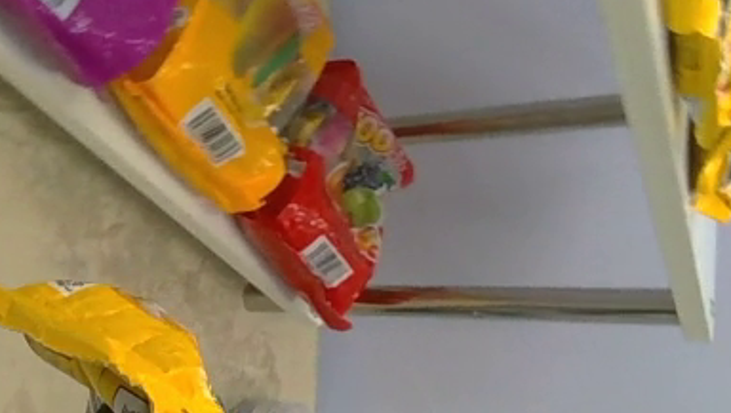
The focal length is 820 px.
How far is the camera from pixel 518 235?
2.616ft

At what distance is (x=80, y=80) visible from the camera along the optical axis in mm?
396

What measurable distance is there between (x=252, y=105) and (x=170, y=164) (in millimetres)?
60

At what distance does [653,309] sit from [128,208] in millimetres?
355

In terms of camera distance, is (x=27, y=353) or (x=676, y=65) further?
(x=27, y=353)

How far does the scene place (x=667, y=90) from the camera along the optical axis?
0.357 metres

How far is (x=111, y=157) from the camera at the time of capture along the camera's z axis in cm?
46.9

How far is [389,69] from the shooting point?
0.882 meters

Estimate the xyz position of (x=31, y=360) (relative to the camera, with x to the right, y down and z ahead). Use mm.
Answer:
(-206, 95, 474)

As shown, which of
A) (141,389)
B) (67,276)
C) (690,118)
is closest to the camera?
(141,389)

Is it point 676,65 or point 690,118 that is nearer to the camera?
point 676,65

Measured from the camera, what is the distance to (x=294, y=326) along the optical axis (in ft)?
2.539

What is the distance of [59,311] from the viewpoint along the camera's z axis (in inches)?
4.96

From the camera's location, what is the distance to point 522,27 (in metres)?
0.833

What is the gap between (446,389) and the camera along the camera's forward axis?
798 millimetres

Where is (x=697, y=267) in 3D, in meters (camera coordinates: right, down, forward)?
(0.172, 0.034, 0.472)

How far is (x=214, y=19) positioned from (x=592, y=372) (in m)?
0.480

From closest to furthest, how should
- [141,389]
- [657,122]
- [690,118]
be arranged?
[141,389], [657,122], [690,118]

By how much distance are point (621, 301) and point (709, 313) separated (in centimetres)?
6.1

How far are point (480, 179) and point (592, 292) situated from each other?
0.830ft

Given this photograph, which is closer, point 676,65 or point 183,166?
point 676,65

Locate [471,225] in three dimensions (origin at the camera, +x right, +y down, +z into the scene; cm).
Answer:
(9.6, 2.0, 81.9)

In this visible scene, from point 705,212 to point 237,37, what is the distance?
255mm
